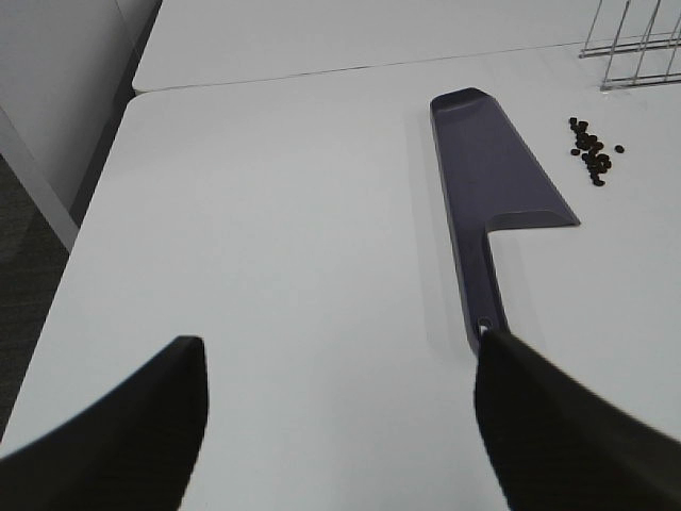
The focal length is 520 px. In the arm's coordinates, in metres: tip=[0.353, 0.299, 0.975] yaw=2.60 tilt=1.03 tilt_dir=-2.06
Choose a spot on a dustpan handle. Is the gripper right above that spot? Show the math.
Dustpan handle: at (481, 298)
Going straight down, the gripper lands: below the image
Gap right in the image ≈ 0.103 m
Gap up in the image ≈ 0.174 m
Image right, in the arm's axes = (cos(yaw), sin(yaw)) = (cos(2.60), sin(2.60)) = (-0.857, 0.516)
Image up, in the arm's axes = (-sin(yaw), cos(yaw)) = (-0.516, -0.857)
Move = gap right × image right + gap up × image up = 0.103 × (-0.857, 0.516) + 0.174 × (-0.516, -0.857) = (-0.178, -0.096) m
Target = tip + move = (0.353, 0.299) + (-0.178, -0.096) = (0.175, 0.203) m
Distance to move = √((-0.178)² + (-0.096)²) = 0.202 m
Lined up (within 0.02 m)? 0.202 ≥ 0.02, so no
